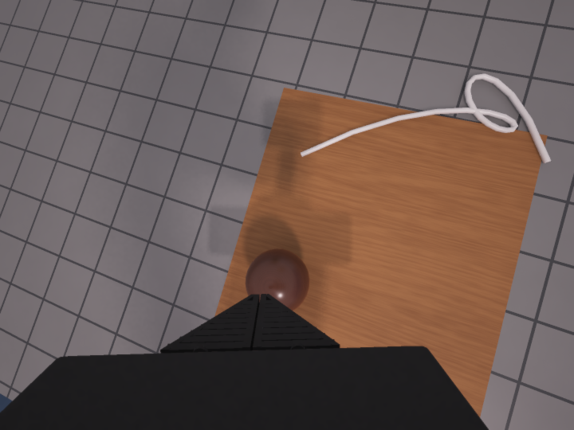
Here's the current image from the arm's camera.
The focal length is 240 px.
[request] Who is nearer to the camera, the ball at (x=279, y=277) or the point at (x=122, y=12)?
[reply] the ball at (x=279, y=277)
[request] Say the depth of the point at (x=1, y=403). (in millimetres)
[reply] 1150 millimetres
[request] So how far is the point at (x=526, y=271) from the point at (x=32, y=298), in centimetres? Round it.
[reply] 52 centimetres
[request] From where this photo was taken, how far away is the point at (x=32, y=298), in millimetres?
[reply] 284 millimetres
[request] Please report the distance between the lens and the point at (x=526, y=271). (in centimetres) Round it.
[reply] 21 centimetres
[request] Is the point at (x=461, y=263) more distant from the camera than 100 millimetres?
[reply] yep
